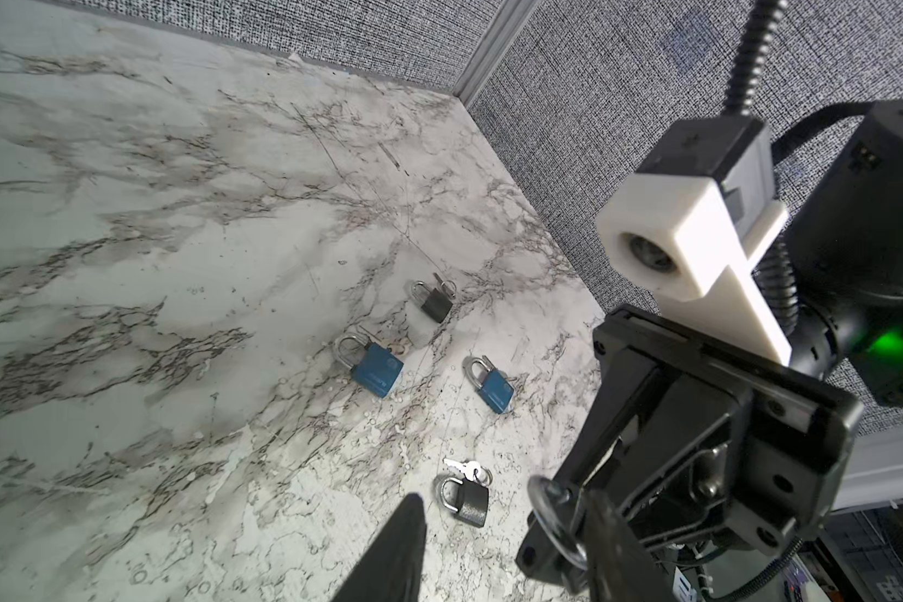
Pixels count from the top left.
(1) Cutting away the image from the top down, is the small dark padlock near (471, 500) gone before the small blue padlock near (376, 370)?
Solution: No.
(2) Rotate this image 180 degrees: would the small dark padlock near (471, 500) then appear lower than the small blue padlock near (376, 370)?
Solution: No.
